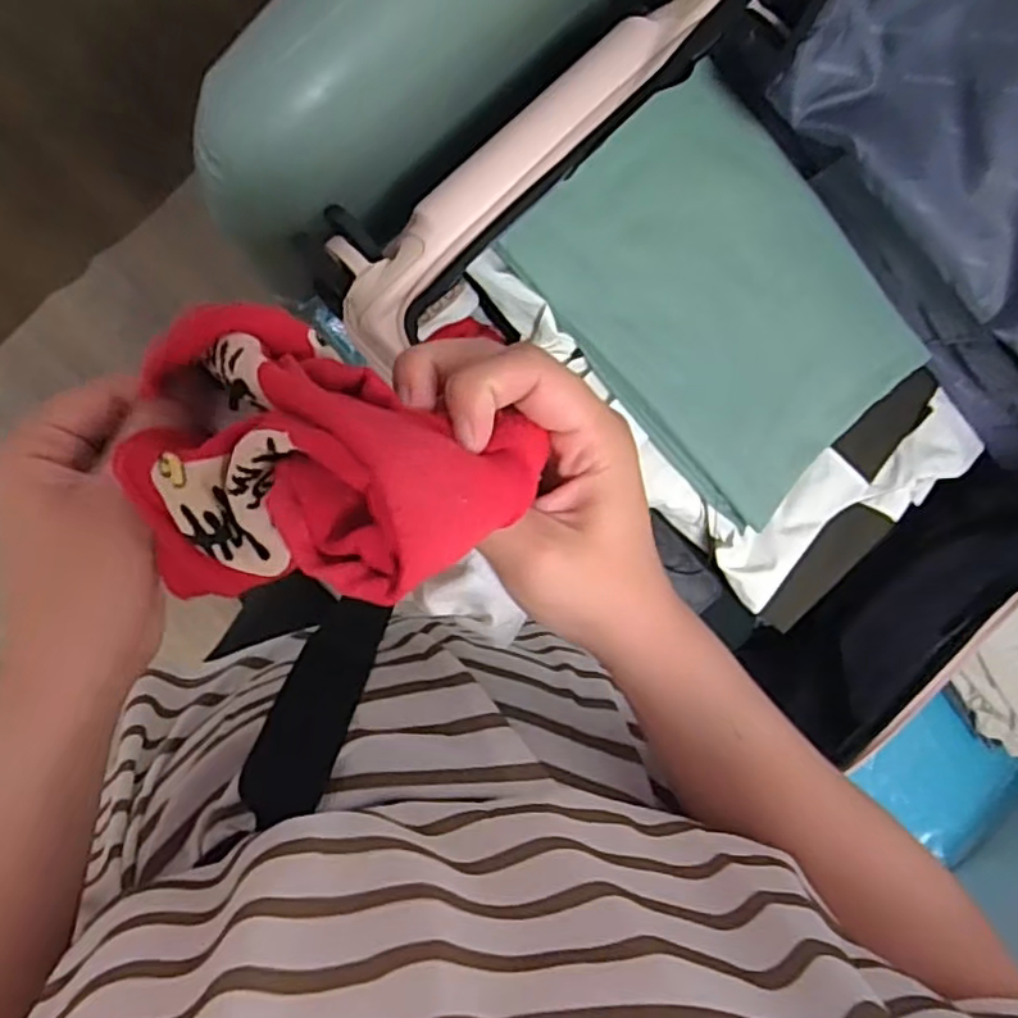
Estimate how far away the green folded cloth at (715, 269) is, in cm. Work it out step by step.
Edge pixels: (596, 150), (840, 434)
True span ≈ 34.7 cm
Span in the image = √((840 - 596)² + (434 - 150)²) = 374 px
Focal length ≈ 780 px
Distance = focal length · true span / span in the image = 780 · 34.7 / 374 = 72.4 cm
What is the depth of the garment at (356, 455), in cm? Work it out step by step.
Edge pixels: (113, 455), (549, 455)
True span ≈ 13.3 cm
Span in the image = 549 - 113 = 436 px
Distance = focal length · true span / span in the image = 780 · 13.3 / 436 = 23.8 cm
